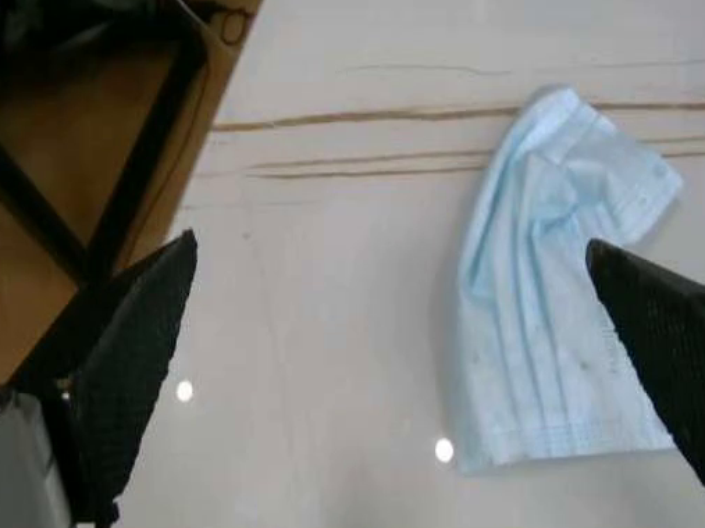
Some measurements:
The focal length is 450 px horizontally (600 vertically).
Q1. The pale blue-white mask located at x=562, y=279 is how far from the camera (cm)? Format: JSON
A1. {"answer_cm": 20.6}

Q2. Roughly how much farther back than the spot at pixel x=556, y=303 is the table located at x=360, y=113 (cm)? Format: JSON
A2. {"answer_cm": 6.3}

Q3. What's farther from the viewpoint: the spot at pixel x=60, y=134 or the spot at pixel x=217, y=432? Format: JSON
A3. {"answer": "spot at pixel x=60, y=134"}

